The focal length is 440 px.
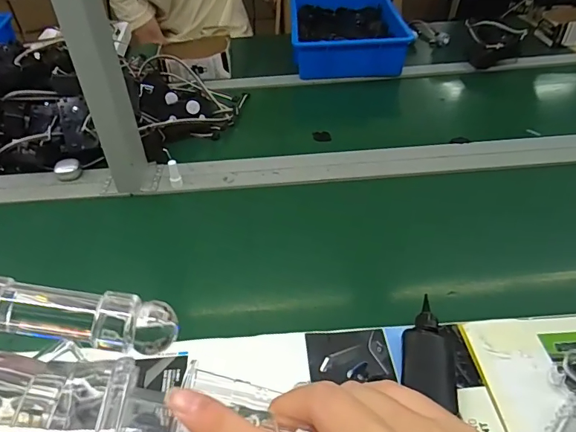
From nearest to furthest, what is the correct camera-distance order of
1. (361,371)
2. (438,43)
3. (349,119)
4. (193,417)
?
(193,417) < (361,371) < (349,119) < (438,43)

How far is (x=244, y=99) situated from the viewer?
3.321 ft

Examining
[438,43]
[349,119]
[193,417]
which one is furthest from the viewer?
[438,43]

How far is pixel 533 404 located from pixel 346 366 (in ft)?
0.626

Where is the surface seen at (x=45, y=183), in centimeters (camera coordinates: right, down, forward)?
(-44.3, -6.0, 78.1)

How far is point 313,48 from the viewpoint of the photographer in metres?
1.022

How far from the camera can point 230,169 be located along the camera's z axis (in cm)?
79.9

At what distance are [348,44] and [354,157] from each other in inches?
14.29

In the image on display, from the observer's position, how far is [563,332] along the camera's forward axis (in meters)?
0.530

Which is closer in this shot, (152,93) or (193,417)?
(193,417)

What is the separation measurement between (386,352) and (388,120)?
0.622 meters

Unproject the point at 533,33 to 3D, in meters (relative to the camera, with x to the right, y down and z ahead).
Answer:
(0.660, -0.492, 1.223)

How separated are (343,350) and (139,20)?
4.173 feet

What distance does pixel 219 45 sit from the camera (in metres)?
1.084

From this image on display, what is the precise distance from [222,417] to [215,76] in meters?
1.012

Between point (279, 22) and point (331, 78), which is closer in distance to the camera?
point (331, 78)

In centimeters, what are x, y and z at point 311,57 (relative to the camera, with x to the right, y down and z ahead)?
(5.4, -37.1, 103.4)

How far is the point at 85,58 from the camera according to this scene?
0.586m

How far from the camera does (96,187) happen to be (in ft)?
2.526

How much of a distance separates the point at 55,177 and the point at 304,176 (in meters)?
0.453

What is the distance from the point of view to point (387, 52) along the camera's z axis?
1046mm

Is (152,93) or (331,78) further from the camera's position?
(331,78)

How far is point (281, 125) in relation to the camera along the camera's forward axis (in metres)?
0.978
